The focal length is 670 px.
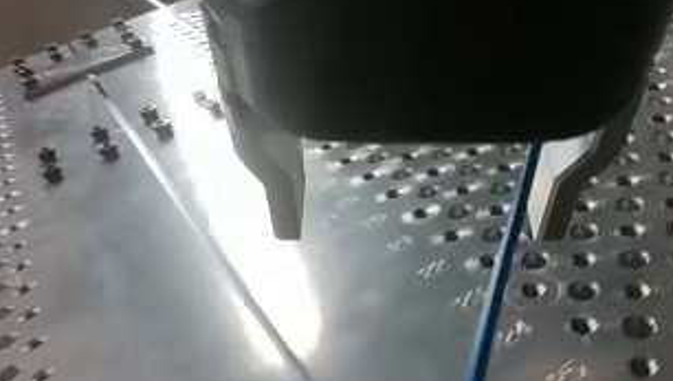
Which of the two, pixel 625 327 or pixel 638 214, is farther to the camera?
pixel 638 214

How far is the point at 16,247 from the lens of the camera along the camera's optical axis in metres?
0.31

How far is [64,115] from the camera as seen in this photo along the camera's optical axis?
1.445ft

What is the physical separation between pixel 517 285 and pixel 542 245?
0.02m

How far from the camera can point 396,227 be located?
241mm

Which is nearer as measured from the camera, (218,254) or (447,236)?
(447,236)

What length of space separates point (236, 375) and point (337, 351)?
31 millimetres

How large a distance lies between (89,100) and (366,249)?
0.958 ft

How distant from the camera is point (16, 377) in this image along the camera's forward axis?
226 millimetres

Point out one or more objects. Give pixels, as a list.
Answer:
- blue cable (491, 316)

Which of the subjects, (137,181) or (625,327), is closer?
(625,327)

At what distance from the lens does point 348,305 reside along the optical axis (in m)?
0.21

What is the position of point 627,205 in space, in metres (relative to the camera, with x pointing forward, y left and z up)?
(0.220, -0.098, -0.005)

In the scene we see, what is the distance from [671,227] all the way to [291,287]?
12.4 cm

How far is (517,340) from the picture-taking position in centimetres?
18.2

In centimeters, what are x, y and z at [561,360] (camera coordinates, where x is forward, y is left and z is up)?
(17.2, -5.9, -4.4)

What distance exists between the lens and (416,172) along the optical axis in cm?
27.0

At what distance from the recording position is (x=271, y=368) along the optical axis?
0.20m
